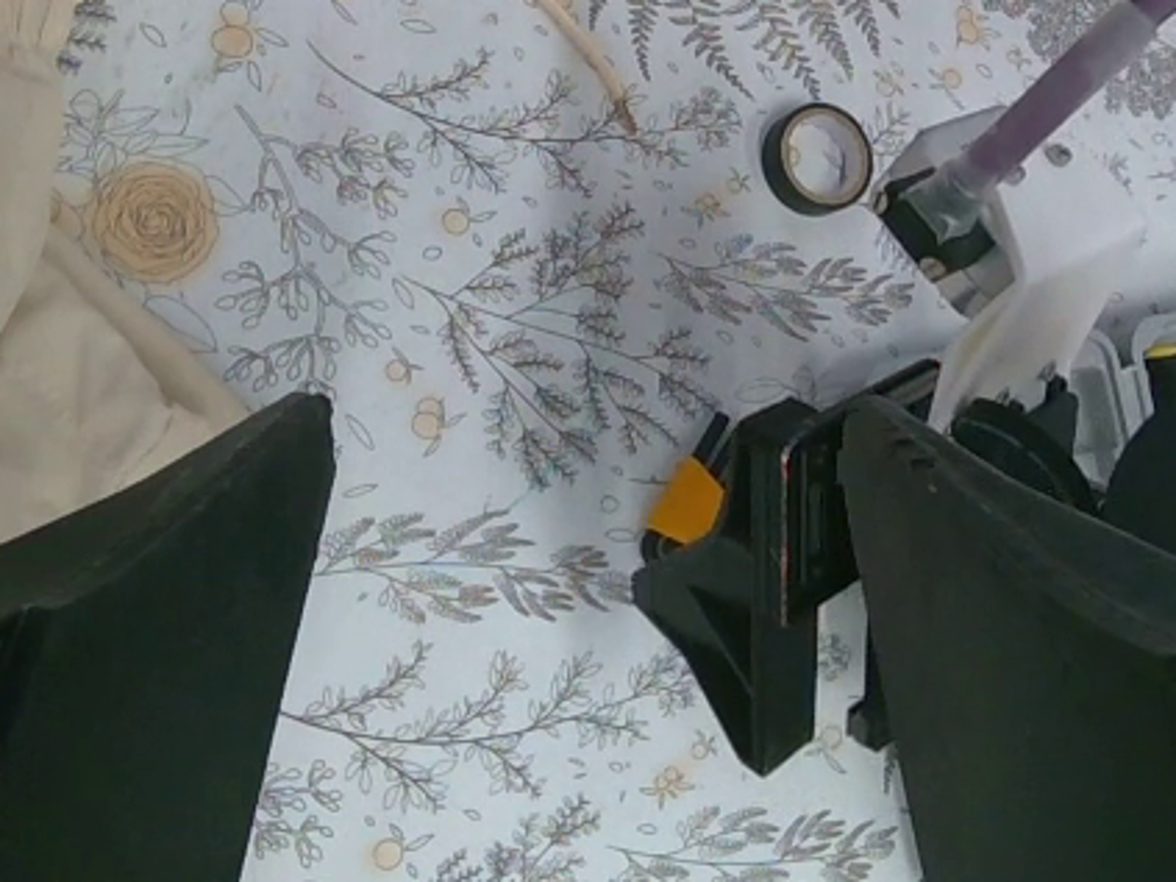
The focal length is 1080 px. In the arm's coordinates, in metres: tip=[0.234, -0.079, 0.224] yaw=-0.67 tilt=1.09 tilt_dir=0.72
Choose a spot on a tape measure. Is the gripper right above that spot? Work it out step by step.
Tape measure: at (815, 146)
Going straight down, the gripper lands at: (370, 454)
Gap right in the picture ≈ 0.166 m
Gap up in the picture ≈ 0.121 m
Picture right, in the arm's axes = (cos(yaw), sin(yaw)) = (cos(-0.67), sin(-0.67)) = (0.784, -0.621)
Picture up, in the arm's axes = (-sin(yaw), cos(yaw)) = (0.621, 0.784)
Move = gap right × picture right + gap up × picture up = 0.166 × (0.784, -0.621) + 0.121 × (0.621, 0.784) = (0.205, -0.008) m
New position = tip + move = (0.234, -0.079) + (0.205, -0.008) = (0.439, -0.087) m
Length of the move = √(0.205² + (-0.008)²) = 0.205 m
Lined up (within 0.02 m)? 0.205 ≥ 0.02, so no
